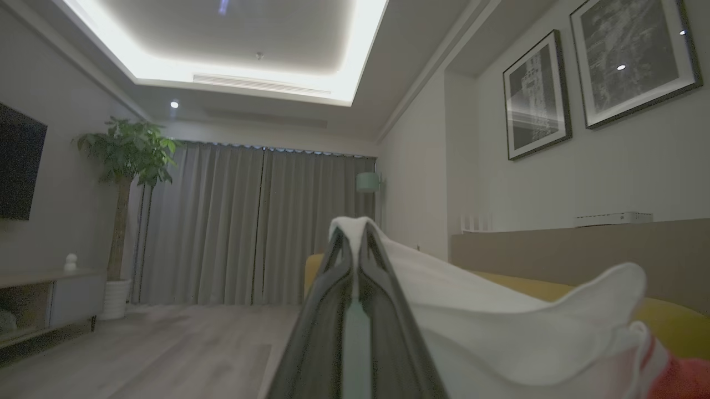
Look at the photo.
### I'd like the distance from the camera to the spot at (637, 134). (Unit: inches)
39.6 in

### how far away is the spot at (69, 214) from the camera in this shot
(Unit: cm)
214.2 cm

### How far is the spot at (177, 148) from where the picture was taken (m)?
3.330 m

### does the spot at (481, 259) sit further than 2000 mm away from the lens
nope

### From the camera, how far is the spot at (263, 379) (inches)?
58.3 in

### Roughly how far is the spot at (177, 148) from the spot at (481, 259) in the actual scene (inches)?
141.5 in

